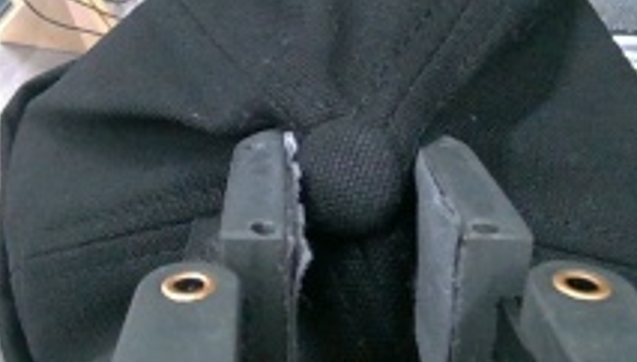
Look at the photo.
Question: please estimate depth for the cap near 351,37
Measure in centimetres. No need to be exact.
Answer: Approximately 14 cm.

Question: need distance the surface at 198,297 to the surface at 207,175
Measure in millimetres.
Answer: Around 55 mm, point to point.

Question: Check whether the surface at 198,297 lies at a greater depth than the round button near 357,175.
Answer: No

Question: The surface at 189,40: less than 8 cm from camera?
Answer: No

